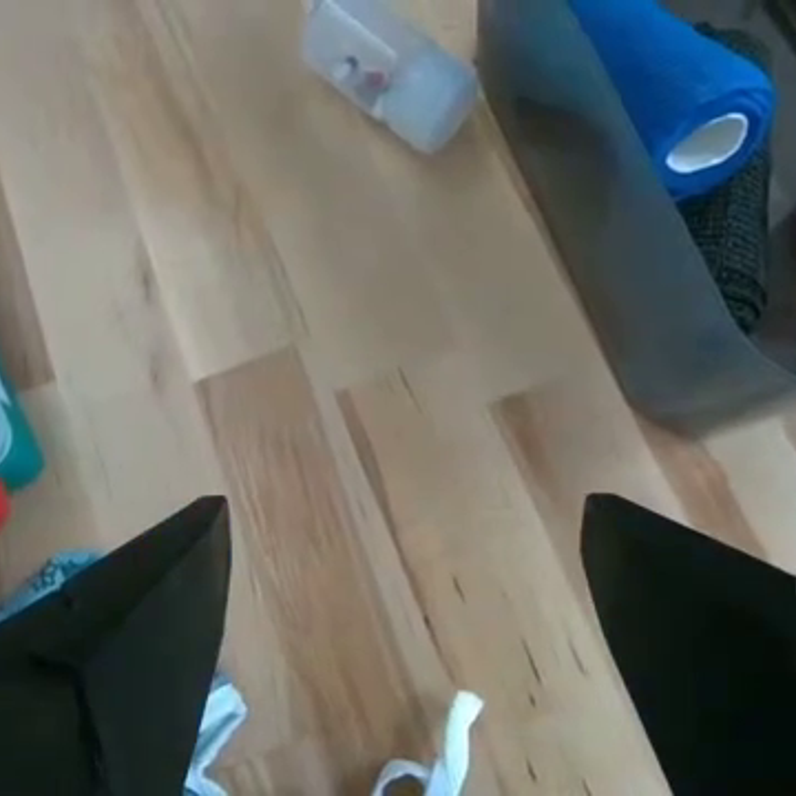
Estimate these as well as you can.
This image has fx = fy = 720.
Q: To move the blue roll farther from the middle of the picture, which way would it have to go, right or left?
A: right
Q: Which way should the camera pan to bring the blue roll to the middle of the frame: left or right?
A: right
